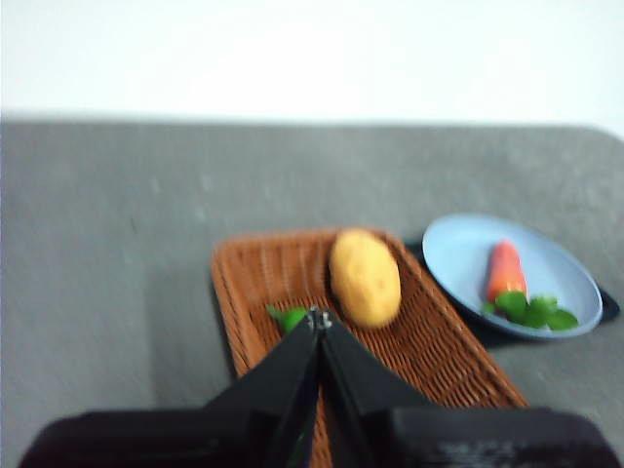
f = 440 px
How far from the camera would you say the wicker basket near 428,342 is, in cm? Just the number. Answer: 39.4
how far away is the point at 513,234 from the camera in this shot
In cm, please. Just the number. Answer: 61.0
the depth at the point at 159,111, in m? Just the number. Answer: 0.715
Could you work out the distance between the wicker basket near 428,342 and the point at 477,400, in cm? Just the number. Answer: 6.4
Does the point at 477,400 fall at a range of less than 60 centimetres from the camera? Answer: Yes
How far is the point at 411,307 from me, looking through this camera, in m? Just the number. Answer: 0.420
